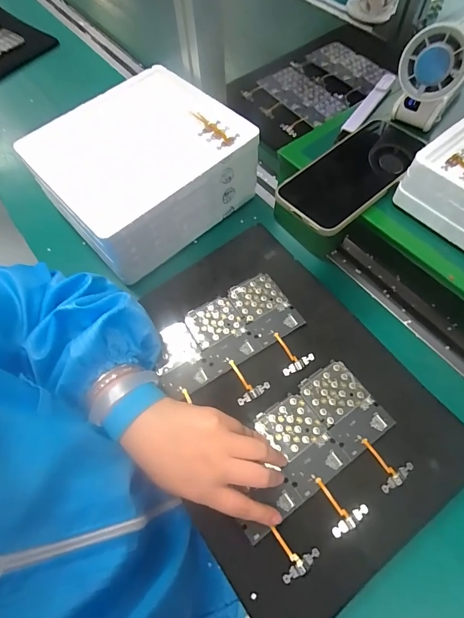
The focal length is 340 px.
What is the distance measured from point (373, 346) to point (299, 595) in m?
0.23

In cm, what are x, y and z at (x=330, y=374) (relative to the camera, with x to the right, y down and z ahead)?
(9.9, 6.5, 34.4)

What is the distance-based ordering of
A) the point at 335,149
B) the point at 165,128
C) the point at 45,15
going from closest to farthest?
1. the point at 335,149
2. the point at 165,128
3. the point at 45,15

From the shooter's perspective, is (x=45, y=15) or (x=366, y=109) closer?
(x=366, y=109)

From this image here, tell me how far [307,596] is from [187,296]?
29.4 cm

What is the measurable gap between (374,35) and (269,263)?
0.53 metres

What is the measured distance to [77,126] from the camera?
1.415ft

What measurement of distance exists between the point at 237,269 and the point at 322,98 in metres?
0.35

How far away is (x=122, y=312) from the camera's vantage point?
309mm

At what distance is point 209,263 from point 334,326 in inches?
6.43

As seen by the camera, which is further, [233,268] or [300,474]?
[233,268]

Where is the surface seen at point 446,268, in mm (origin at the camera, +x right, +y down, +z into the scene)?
(186, -35, 299)

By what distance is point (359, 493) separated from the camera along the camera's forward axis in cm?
30.3

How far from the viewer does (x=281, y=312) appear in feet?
1.25

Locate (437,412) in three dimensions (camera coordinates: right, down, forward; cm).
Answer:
(19.5, 9.8, 32.7)

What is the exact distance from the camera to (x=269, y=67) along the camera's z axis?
584 millimetres

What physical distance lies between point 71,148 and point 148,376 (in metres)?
0.32

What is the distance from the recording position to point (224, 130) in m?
0.42

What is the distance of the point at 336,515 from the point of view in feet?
0.98

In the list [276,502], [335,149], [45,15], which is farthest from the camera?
[45,15]

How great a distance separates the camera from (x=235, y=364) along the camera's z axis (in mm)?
355

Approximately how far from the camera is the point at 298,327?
0.37m
